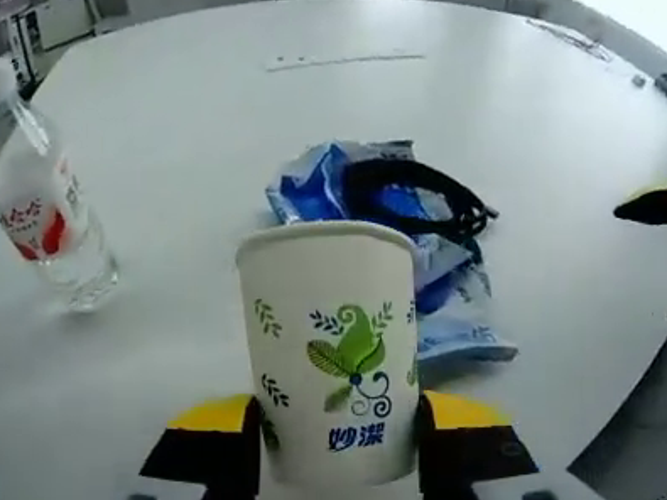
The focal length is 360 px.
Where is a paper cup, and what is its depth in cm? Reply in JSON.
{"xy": [326, 286], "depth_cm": 9.9}
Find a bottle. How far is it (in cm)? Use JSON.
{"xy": [65, 240], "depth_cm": 16.3}
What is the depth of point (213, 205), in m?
0.286
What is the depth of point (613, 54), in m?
1.224
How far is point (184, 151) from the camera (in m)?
0.337
